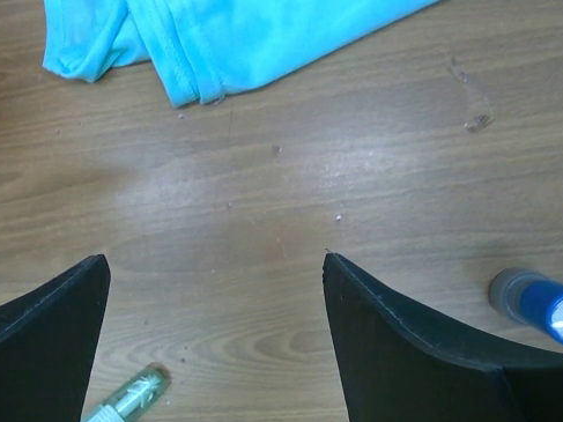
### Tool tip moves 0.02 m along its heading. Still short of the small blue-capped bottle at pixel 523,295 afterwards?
Yes.

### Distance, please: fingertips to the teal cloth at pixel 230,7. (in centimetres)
I'd put it at 19.7 cm.

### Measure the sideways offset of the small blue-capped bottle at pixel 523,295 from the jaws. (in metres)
Around 0.163 m right.

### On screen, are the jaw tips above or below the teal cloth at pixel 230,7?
In the frame, the jaw tips are below the teal cloth at pixel 230,7.

